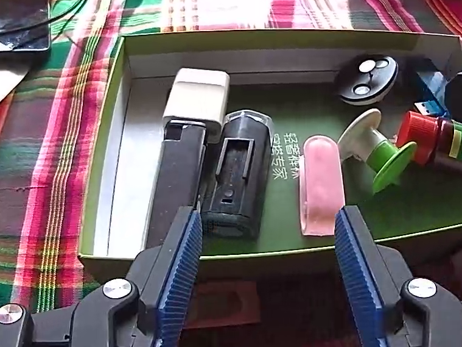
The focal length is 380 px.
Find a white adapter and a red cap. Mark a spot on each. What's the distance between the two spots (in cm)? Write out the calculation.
White adapter: pixel (196, 99), depth ≈ 20.6 cm
Red cap: pixel (416, 138), depth ≈ 19.2 cm
Gap in the image plane ≈ 12.2 cm
Depth gap = 20.6 - 19.2 = 1.4 cm
Distance = √(gap in the image plane² + depth gap²) = √(12.2² + 1.4²) = 12.3 cm
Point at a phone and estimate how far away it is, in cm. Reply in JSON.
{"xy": [8, 22], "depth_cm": 25.4}
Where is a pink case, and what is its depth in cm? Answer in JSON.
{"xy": [319, 185], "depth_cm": 16.8}
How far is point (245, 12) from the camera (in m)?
0.31
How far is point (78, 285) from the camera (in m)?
0.15
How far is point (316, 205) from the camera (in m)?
0.16
